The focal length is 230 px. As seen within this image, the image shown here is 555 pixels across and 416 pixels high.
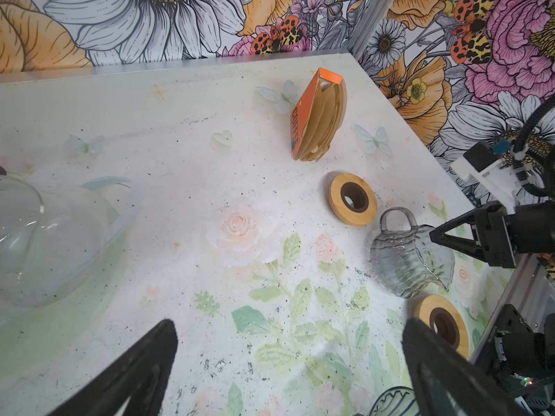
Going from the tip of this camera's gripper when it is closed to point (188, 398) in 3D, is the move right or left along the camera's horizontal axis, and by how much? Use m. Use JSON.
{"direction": "left", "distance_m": 0.102}

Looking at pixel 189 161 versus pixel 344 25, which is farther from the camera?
pixel 344 25

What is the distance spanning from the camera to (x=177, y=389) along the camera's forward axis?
27.2 centimetres

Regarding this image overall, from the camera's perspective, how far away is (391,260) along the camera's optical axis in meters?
0.379

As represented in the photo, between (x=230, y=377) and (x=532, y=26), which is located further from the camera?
(x=532, y=26)

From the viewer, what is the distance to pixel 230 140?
431 mm

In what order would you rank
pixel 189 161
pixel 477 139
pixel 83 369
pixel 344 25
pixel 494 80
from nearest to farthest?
pixel 83 369 → pixel 189 161 → pixel 494 80 → pixel 477 139 → pixel 344 25

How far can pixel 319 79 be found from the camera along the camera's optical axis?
0.409 metres

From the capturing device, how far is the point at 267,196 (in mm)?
406

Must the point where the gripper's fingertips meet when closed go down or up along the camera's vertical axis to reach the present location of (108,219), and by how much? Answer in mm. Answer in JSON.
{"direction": "up", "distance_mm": 34}

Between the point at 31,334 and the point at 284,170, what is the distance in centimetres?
37.2

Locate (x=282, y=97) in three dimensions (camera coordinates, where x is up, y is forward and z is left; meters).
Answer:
(0.235, 0.524, -0.013)

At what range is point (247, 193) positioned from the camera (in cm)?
39.7

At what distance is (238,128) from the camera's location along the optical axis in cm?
44.7

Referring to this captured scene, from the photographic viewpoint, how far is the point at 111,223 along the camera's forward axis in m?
0.320

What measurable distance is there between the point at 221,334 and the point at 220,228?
0.133 m

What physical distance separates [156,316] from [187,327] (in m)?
0.038

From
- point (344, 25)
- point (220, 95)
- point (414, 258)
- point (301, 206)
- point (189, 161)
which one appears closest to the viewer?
point (414, 258)

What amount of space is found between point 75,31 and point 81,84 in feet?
0.243

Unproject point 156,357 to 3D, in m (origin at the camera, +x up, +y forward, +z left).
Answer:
(-0.049, 0.087, 0.042)

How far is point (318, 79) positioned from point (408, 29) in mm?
443

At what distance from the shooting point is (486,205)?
0.997ft

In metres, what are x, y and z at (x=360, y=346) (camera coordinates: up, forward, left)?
(-0.193, 0.348, -0.124)

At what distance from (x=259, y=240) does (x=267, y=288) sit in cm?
6.9

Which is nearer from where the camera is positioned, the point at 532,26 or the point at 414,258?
the point at 414,258

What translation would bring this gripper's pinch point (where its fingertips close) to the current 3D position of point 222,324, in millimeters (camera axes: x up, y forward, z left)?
(-91, 213, 75)

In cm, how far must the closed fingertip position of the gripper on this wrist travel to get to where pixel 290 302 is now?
26.1
